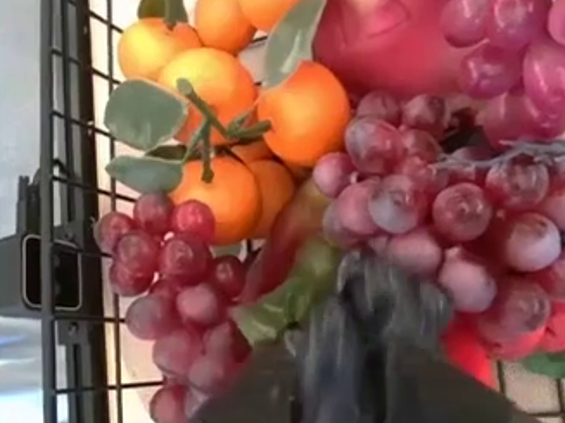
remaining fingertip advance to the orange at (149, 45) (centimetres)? 17.4
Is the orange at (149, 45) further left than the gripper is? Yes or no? Yes.
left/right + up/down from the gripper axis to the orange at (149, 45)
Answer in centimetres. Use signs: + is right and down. (-6.9, -6.2)
